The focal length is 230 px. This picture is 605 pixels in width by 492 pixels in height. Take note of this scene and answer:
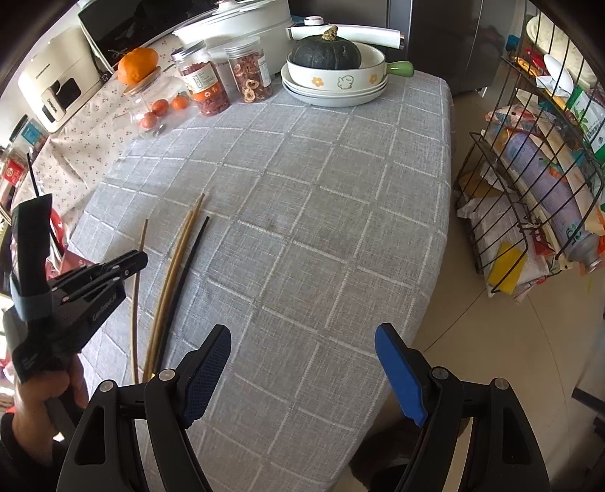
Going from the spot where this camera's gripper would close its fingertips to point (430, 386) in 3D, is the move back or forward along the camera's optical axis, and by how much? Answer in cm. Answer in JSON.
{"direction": "back", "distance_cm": 6.2}

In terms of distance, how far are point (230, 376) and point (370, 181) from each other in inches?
10.09

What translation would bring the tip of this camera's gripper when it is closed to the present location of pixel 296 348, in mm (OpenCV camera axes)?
(-8, 39, 76)

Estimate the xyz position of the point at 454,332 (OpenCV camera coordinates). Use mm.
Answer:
(329, 144, 419)

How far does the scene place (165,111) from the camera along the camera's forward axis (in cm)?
35.2

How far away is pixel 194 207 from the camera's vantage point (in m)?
0.264

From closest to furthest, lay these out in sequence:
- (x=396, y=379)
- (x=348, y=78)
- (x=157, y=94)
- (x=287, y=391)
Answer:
(x=396, y=379) < (x=287, y=391) < (x=348, y=78) < (x=157, y=94)

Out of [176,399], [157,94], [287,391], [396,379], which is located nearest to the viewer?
[176,399]

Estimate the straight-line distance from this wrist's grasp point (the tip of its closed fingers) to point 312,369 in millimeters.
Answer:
89

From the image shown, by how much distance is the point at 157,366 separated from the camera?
21.1 centimetres

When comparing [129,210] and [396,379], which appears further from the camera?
[129,210]

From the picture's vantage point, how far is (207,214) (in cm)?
26.2

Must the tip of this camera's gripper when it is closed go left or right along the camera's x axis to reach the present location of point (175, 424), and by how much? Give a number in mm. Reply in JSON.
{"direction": "left", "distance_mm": 39}

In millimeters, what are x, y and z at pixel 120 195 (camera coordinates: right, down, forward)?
(-327, -126, 304)

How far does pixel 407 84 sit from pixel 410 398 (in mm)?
473

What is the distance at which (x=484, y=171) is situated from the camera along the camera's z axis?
1.109 ft

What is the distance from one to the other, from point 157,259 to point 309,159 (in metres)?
0.227

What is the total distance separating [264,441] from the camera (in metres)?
0.179

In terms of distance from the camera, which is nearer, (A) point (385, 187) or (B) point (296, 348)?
(B) point (296, 348)

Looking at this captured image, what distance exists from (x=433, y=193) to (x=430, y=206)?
0.021 m

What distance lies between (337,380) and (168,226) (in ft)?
0.884

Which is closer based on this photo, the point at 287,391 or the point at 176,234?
the point at 287,391

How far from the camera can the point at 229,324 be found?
0.220 metres

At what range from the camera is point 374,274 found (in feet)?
0.711

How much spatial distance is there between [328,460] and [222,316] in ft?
0.592

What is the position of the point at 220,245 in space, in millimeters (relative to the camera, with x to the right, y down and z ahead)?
(-92, -23, 246)

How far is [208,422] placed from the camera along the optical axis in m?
0.190
